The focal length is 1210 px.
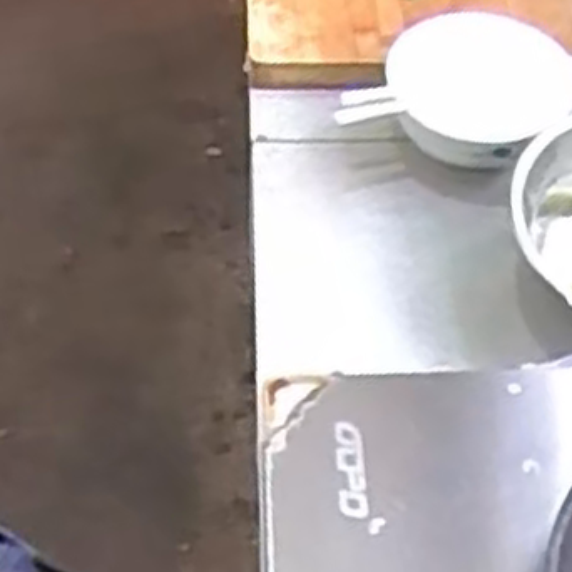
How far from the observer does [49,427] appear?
1681 mm

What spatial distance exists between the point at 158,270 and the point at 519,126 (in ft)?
3.242

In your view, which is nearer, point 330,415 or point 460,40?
point 330,415

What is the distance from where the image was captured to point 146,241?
5.809 ft

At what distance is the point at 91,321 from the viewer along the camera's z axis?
173.2 cm

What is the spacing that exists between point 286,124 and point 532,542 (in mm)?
412

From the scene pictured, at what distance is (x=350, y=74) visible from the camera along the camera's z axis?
3.010 ft

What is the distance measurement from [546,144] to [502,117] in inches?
1.48

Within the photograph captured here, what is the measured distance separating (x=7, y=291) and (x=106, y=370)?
180mm

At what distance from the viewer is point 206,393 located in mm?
1642

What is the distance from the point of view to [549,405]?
2.129 feet

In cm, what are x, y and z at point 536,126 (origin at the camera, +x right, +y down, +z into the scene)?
(17.2, -11.0, 82.3)

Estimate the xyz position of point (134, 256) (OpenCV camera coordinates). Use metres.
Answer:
(-0.218, -0.043, 1.776)

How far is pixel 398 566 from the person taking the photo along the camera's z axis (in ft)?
2.006

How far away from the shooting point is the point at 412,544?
2.024 ft

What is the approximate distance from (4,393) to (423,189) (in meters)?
0.998

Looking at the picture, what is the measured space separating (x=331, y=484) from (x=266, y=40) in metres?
0.420

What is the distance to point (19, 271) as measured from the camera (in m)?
1.740

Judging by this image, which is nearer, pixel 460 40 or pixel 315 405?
pixel 315 405

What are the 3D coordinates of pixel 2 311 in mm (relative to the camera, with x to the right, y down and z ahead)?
(-393, 36, 1721)
